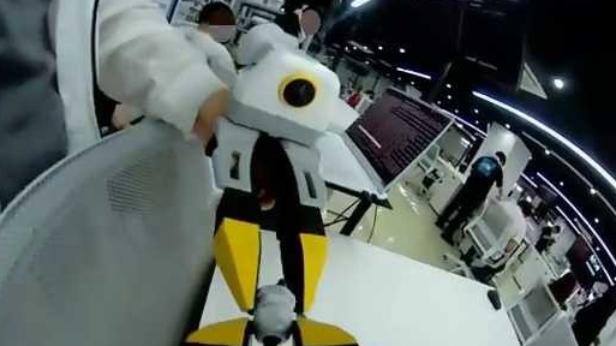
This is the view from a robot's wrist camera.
**Before I do anything, I need to know how wide the gland is. Round it.**
2 cm

**How far into the scene is the gland, counting from the camera? Round it.**
12 cm

